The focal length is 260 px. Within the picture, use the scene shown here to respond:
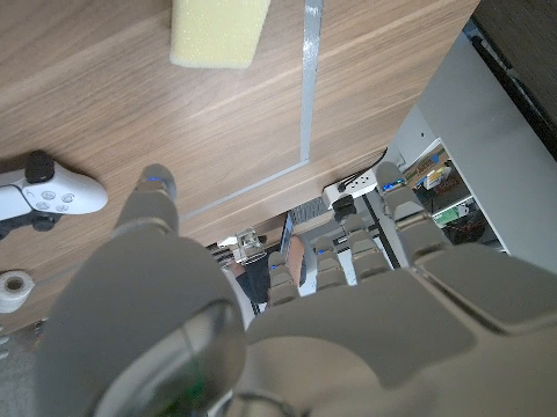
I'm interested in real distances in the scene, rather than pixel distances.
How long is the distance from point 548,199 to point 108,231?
1945 millimetres

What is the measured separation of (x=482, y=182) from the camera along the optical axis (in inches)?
57.88

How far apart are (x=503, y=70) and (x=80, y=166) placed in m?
2.061

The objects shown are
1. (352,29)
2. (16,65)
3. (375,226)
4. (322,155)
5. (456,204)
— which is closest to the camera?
(16,65)

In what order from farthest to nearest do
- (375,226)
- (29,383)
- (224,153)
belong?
(375,226), (29,383), (224,153)

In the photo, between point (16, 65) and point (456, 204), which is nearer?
point (16, 65)

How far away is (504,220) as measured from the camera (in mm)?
1407

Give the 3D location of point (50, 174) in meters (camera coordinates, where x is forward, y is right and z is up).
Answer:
(0.236, -0.223, 0.031)

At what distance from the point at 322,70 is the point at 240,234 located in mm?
641

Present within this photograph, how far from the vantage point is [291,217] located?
3.334 ft

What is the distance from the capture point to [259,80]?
11.57 inches

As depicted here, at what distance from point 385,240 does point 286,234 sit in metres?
1.553

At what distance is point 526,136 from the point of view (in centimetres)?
151.7

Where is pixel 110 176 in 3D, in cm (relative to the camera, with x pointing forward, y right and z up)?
(32.6, -22.2, 3.8)

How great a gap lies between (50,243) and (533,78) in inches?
81.53

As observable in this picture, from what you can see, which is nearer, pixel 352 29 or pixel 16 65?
pixel 16 65

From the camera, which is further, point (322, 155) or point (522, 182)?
point (522, 182)

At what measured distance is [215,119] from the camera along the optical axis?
31.8 centimetres

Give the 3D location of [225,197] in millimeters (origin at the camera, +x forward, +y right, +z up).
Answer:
(528, -111, 20)

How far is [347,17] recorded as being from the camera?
27.2 cm

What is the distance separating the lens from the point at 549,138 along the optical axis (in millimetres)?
1449

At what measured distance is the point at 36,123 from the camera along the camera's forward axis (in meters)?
0.222

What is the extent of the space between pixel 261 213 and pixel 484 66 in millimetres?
1751
